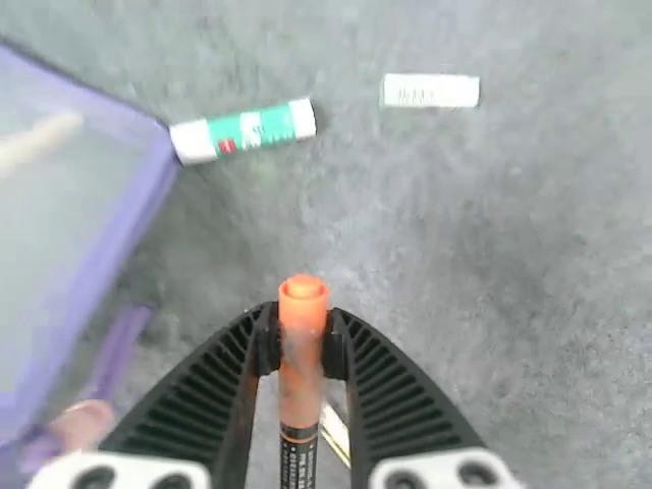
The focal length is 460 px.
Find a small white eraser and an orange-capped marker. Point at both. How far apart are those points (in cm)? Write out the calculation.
Small white eraser: at (430, 91), depth ≈ 30.9 cm
Orange-capped marker: at (301, 409), depth ≈ 13.5 cm
Offset in the image plane ≈ 16.8 cm
Depth offset = 30.9 - 13.5 = 17.4 cm
Distance = √(offset in the image plane² + depth offset²) = √(16.8² + 17.4²) = 24.2 cm
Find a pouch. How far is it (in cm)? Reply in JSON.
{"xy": [61, 225], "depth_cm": 27.3}
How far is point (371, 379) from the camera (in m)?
0.102
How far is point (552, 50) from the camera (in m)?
0.323
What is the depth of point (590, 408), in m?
0.310
